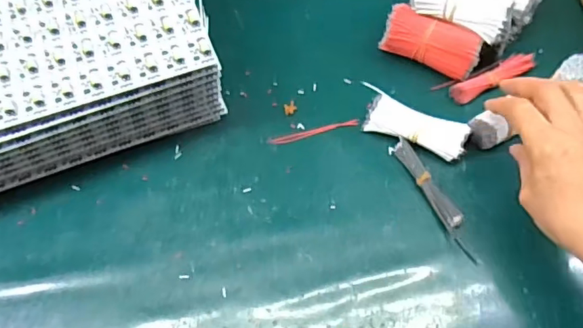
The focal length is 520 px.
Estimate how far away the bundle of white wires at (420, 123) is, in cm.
47.4
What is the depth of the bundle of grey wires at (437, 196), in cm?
44.5
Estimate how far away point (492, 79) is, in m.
0.499
